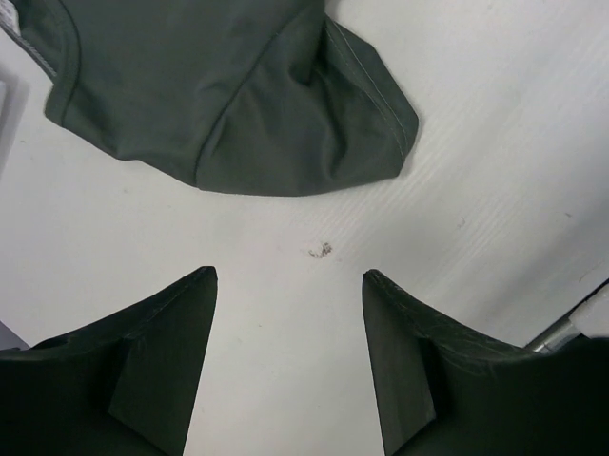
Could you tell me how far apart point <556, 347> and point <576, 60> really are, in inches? around 6.5 inches
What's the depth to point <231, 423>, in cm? around 32.7 centimetres
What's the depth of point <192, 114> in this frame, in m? around 0.242 metres
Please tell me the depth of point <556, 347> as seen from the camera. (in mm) around 229 millimetres
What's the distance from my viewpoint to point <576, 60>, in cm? around 18.7 centimetres
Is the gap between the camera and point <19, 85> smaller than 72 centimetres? yes
